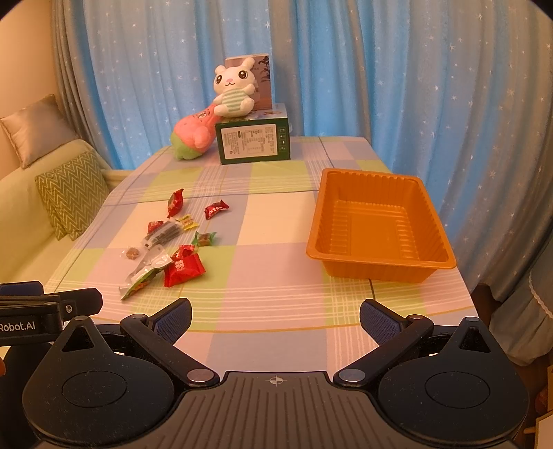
Do you think the white plush rabbit at pixel (233, 92) or the silver pouch at pixel (147, 270) is closer to the camera?
=> the silver pouch
Find the depth of the dark stick pack at pixel (163, 231). Roughly is fine. Spell it out.
=> forty-seven centimetres
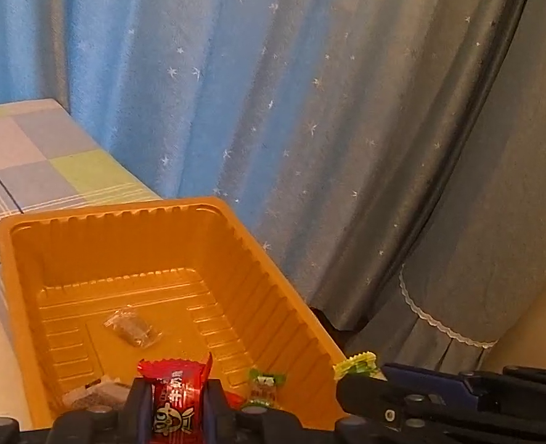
Do you think the red candy at pixel (176, 412) or the orange tray at pixel (129, 223) is closer to the camera?
=> the red candy
Find the depth of pixel (4, 428). Roughly is fine. Spell it out.
=> eight centimetres
